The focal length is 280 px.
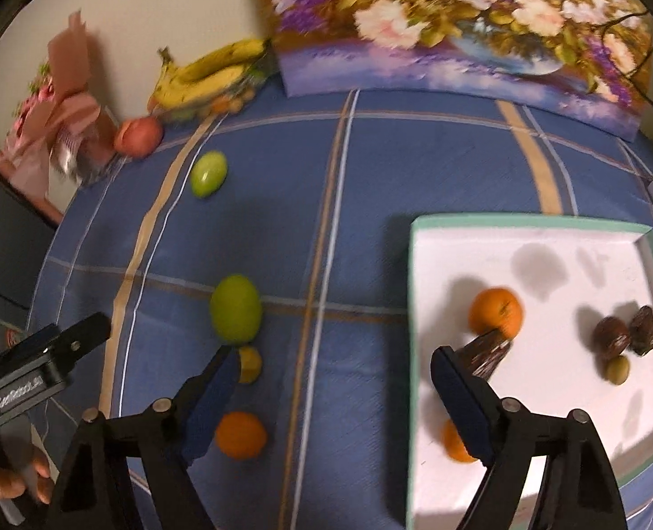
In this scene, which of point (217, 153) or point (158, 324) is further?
point (217, 153)

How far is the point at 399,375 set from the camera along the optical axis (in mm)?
166

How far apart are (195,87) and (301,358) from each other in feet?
1.29

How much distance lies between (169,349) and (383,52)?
0.40 metres

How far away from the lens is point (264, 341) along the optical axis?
195mm

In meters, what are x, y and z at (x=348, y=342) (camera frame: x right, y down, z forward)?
(0.015, 0.053, 0.182)

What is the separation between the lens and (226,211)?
0.26 metres

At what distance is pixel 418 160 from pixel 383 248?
0.10 metres

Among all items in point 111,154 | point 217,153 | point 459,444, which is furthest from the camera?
point 111,154

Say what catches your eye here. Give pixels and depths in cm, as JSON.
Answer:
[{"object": "green fruit", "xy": [235, 309], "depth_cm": 17.7}, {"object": "white tray", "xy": [429, 254], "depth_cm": 19.4}, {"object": "orange", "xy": [241, 435], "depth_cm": 14.4}, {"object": "small yellow fruit", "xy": [251, 364], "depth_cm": 17.5}]

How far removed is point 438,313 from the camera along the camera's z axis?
0.576ft

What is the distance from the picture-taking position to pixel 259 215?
0.24 m

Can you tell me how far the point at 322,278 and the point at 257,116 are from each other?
26.0 cm

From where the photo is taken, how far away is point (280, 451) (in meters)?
0.16

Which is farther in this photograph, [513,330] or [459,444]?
[513,330]

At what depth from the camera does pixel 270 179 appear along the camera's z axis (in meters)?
0.26

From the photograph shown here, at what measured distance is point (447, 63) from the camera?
24.9 centimetres

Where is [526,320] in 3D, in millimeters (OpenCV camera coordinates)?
(145, 39, 157)
